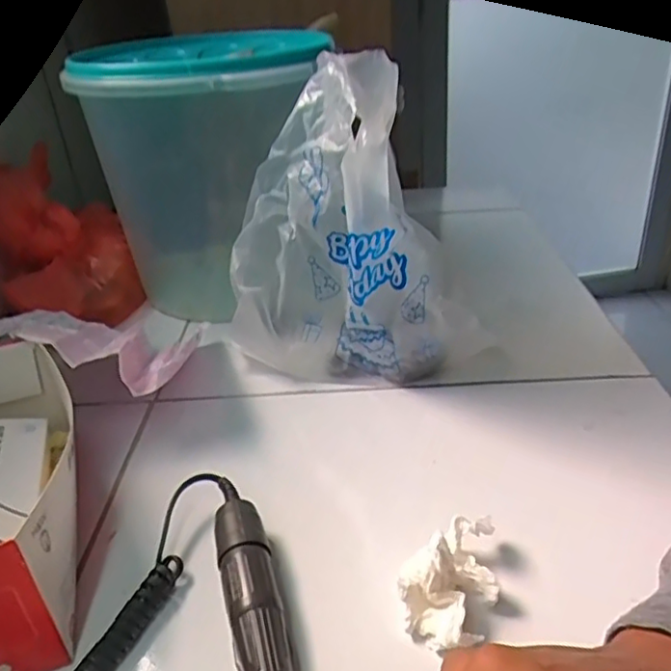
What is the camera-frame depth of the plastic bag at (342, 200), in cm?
47.3
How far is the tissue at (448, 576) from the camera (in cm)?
32.5
